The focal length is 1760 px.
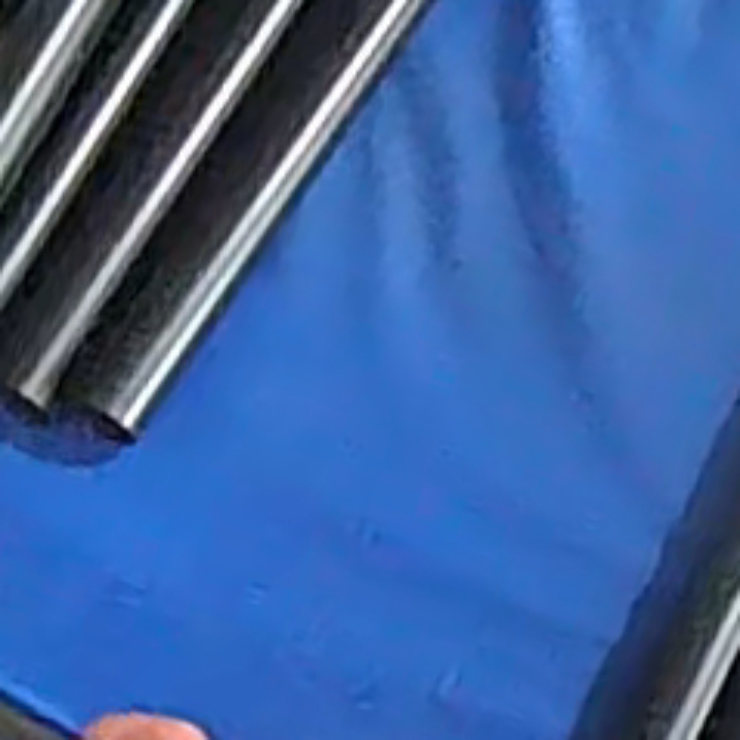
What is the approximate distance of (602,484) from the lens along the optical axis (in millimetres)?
537

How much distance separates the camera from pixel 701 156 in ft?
1.918

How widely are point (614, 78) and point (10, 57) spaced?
19.8 centimetres

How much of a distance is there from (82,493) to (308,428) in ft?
0.225

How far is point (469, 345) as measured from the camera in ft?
1.817

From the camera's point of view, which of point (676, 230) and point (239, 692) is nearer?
point (239, 692)

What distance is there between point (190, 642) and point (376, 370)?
0.101m

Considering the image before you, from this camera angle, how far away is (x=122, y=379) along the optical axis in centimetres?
53.7

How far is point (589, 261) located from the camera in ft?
1.866

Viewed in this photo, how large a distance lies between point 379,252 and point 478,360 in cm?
4.8

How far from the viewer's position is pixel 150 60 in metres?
0.579

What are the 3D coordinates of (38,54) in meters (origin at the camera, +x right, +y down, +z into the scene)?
(-0.102, -0.098, 0.557)

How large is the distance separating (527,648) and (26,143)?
0.712 ft

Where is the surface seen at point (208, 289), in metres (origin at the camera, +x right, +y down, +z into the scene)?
(-0.050, -0.025, 0.553)

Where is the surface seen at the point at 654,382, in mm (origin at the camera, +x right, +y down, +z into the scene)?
(90, 4, 551)

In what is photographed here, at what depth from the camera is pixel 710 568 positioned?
20.15 inches

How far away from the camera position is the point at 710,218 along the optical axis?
574mm

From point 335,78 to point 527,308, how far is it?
0.101 meters

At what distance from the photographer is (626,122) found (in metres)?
0.589

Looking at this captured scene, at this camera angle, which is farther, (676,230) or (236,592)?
(676,230)

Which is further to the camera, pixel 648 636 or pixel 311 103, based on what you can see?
pixel 311 103
